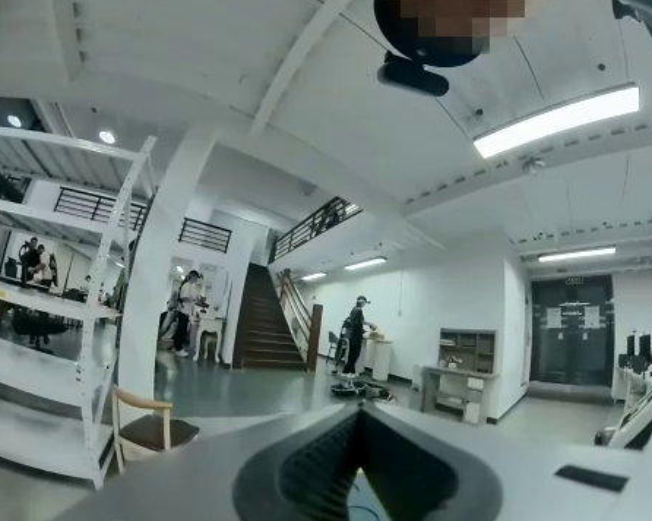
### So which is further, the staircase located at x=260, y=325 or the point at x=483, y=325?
staircase located at x=260, y=325

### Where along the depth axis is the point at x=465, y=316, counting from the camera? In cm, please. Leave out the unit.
262.1

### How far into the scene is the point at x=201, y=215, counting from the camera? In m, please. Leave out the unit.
5.845

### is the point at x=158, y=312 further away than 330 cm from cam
no

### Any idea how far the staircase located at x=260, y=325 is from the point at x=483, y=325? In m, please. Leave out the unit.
3.576

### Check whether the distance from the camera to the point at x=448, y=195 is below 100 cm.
no

